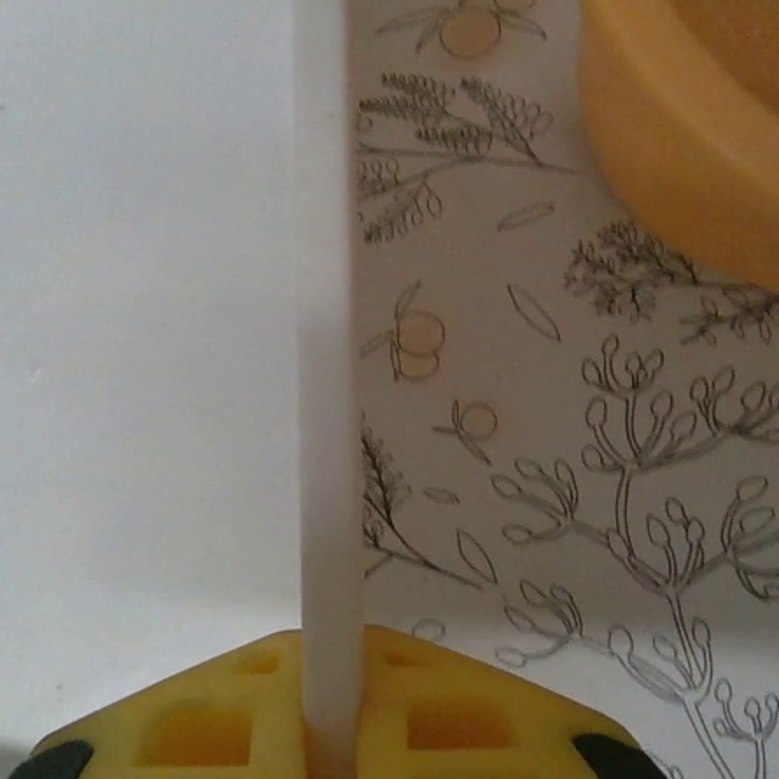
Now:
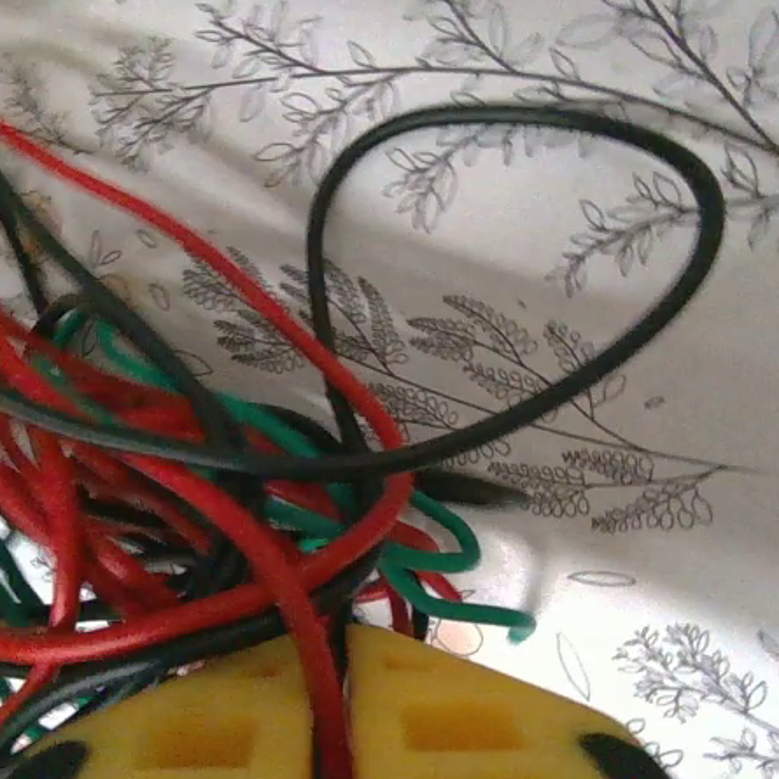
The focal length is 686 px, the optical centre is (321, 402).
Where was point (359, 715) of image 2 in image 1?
on the gripper
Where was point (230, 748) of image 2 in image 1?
on the gripper
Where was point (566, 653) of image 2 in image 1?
out of view
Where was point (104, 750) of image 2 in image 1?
on the gripper
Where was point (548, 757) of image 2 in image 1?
on the gripper
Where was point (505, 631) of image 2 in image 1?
out of view
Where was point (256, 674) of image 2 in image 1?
on the gripper
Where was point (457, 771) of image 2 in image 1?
on the gripper
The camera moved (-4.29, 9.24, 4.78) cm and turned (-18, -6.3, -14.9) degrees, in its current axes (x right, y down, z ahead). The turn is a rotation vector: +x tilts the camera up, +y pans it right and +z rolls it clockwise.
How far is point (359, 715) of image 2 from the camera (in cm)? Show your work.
In image 1: it moves with the camera, so can't triangulate
Depth ≈ 6.8 cm
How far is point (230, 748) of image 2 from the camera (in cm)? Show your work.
In image 1: it moves with the camera, so can't triangulate
Depth ≈ 6.9 cm
